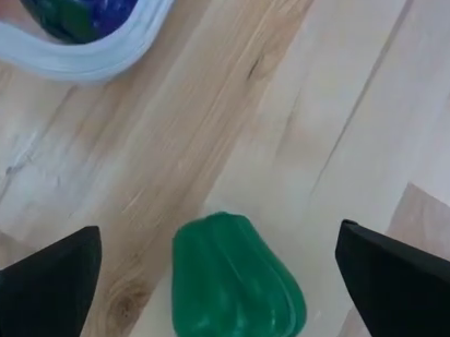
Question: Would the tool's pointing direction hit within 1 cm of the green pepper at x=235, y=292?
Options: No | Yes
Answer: No

